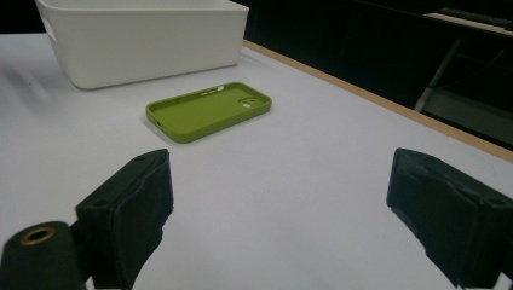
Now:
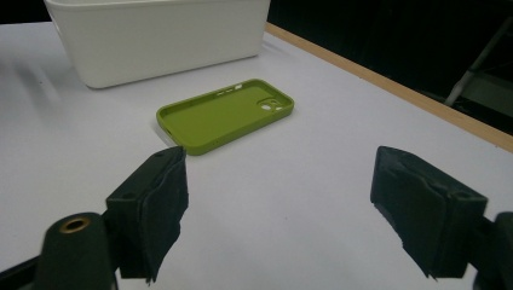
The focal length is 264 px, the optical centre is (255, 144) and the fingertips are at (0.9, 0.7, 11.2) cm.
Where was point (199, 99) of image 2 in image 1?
[184, 97]
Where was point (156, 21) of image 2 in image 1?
[145, 28]
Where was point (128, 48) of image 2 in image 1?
[118, 52]
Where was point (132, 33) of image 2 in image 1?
[122, 37]
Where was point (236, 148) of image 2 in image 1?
[221, 137]
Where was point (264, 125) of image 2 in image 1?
[245, 119]
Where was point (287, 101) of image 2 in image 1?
[265, 100]
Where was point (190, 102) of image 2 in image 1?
[176, 99]
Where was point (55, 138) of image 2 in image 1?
[46, 130]
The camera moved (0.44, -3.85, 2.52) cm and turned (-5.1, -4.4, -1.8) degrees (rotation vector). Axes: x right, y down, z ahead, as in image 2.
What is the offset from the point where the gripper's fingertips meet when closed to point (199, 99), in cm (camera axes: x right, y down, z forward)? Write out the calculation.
In image 1: (184, 97)
Lens distortion: small
Corrected for the turn = (184, 97) rotated by (5.1, 4.4, 1.8) degrees = (206, 71)
Shift in y = 71 − 99 = -28 px
Pixels from centre = 71 − 144 = -73 px
Depth = (focal length × move down − pixels from centre × move ahead) ÷ shift = (264 × (-3.85) − (-73) × 2.52) ÷ (-28) = (-1016.4 − (-183.96)) ÷ (-28) = -832.44 ÷ (-28) = 29.7 cm
Right of the camera ≈ -6.5 cm
Down from the camera ≈ -5.1 cm
Offset = (right, down, depth) − fingertips = (-6.5, -5.1, 29.7) − (0.9, 0.7, 11.2) = (-7.4, -5.8, 18.5) cm
Between the fingers? no
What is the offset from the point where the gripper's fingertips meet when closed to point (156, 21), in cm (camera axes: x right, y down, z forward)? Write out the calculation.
In image 1: (145, 28)
Lens distortion: small
Corrected for the turn = (145, 28) rotated by (5.1, 4.4, 1.8) degrees = (168, -1)
Shift in y = -1 − 21 = -22 px
Pixels from centre = -1 − 144 = -145 px
Depth = (focal length × move down − pixels from centre × move ahead) ÷ shift = (264 × (-3.85) − (-145) × 2.52) ÷ (-22) = (-1016.4 − (-365.4)) ÷ (-22) = -651 ÷ (-22) = 29.6 cm
Right of the camera ≈ -11.2 cm
Down from the camera ≈ -14.0 cm
Offset = (right, down, depth) − fingertips = (-11.2, -14.0, 29.6) − (0.9, 0.7, 11.2) = (-12.1, -14.7, 18.4) cm
Between the fingers? no
